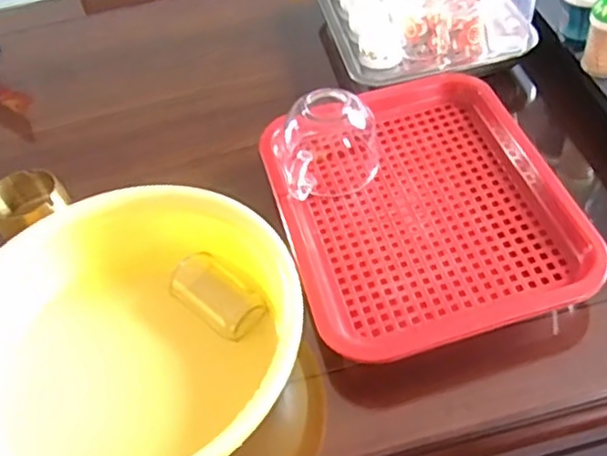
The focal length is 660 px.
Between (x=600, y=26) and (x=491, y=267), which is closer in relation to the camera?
(x=491, y=267)

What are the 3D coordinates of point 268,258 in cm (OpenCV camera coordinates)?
(-3.0, 2.6, 57.6)

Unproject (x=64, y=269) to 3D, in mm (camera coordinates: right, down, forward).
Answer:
(-211, 37, 598)

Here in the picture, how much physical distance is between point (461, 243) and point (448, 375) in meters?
0.130

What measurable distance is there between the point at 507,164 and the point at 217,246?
31.1cm

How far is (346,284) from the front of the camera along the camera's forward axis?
0.614 metres

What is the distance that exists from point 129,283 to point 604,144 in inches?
20.79

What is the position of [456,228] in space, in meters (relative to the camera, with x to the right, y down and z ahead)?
(0.152, 0.001, 0.645)

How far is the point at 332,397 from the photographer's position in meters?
0.659

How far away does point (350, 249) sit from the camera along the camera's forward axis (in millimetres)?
642

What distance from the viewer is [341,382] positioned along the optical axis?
0.630m

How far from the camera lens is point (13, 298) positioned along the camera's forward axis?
571mm

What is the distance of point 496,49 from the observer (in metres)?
0.787

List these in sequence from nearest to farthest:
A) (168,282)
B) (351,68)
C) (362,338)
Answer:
(362,338)
(168,282)
(351,68)

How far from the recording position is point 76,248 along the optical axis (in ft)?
1.991

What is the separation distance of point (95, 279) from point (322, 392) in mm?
246

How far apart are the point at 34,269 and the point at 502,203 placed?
1.450ft

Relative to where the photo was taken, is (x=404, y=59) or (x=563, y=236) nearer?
(x=563, y=236)

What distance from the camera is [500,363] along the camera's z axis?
0.635m

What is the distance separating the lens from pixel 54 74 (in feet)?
2.967

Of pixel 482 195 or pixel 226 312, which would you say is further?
pixel 482 195

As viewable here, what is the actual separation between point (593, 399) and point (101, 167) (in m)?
0.602

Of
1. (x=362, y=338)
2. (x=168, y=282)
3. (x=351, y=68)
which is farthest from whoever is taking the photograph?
(x=351, y=68)
